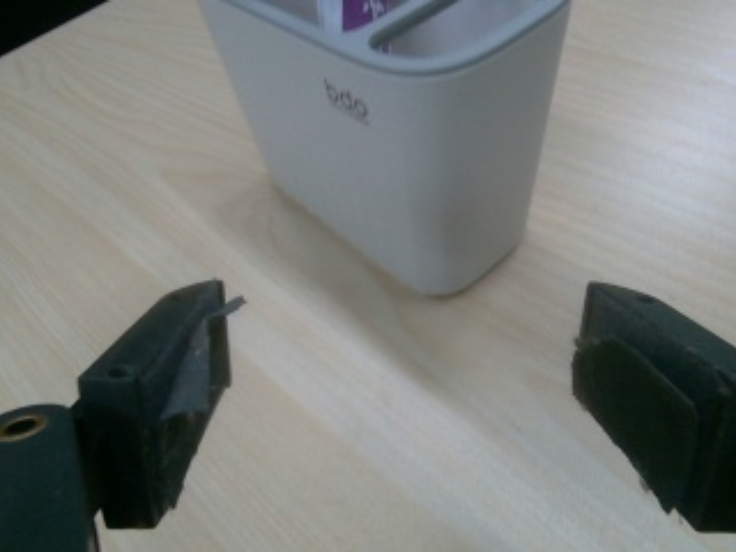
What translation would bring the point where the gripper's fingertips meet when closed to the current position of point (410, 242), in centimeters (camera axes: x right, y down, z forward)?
(1.0, -1.9, 8.1)

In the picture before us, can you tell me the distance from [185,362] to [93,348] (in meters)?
0.19

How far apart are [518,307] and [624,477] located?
0.08 m

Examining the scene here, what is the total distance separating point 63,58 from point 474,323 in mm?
430

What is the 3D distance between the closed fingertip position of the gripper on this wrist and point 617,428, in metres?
0.05

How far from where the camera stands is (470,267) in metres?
0.21

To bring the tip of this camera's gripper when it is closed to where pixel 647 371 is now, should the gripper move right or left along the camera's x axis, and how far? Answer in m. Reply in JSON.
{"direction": "right", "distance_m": 0.038}

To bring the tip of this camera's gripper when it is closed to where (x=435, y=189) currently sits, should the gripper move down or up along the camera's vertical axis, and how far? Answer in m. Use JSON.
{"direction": "up", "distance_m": 0.035}

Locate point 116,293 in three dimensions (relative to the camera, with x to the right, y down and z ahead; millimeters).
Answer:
(-130, 9, 253)

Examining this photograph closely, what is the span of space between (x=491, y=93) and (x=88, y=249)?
9.29 inches

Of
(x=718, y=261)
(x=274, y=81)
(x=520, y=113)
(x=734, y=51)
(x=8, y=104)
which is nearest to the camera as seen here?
(x=520, y=113)

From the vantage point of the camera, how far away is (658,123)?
28.0 cm

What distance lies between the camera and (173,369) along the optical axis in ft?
0.24

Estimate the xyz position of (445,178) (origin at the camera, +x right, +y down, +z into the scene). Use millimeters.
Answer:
(25, -32, 164)

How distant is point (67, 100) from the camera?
0.38m

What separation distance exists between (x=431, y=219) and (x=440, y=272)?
0.03 meters

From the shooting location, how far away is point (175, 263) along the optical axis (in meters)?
0.26

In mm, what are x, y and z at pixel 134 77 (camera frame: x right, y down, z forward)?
(-185, -157, 388)

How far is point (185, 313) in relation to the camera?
0.272 feet

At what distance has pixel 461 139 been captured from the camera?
5.96 inches

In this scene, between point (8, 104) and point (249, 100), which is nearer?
point (249, 100)

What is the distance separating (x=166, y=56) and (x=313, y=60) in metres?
0.31

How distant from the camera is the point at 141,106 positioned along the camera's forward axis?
35.9 cm

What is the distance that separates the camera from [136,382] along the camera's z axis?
64 millimetres

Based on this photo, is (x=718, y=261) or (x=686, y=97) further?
(x=686, y=97)

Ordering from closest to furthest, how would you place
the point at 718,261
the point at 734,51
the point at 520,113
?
the point at 520,113
the point at 718,261
the point at 734,51

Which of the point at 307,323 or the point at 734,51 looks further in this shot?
the point at 734,51
